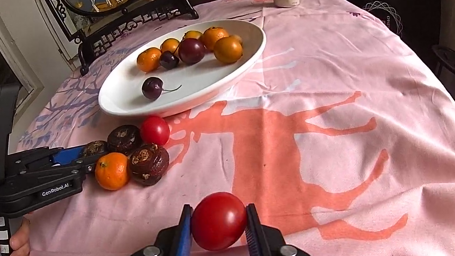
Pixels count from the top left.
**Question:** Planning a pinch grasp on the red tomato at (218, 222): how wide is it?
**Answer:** 3 cm

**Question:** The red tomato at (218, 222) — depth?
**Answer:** 10 cm

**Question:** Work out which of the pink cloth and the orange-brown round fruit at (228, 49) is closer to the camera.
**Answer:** The pink cloth

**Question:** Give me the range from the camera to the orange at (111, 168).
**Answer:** 19 cm

